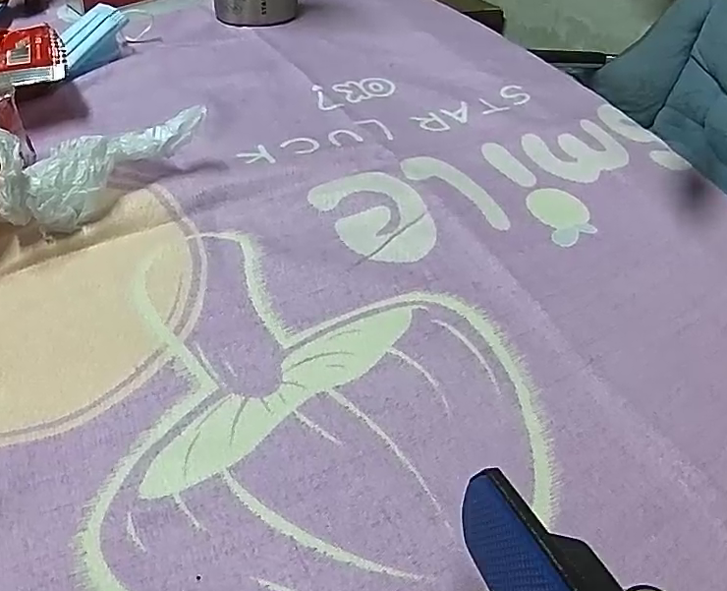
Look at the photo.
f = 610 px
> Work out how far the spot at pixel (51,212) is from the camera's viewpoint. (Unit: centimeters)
23.7 cm
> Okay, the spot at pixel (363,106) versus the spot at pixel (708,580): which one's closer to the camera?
the spot at pixel (708,580)
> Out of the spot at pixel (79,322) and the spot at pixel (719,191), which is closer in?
the spot at pixel (79,322)
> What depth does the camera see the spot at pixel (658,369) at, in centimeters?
22.1 cm
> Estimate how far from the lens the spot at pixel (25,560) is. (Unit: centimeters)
14.6 cm
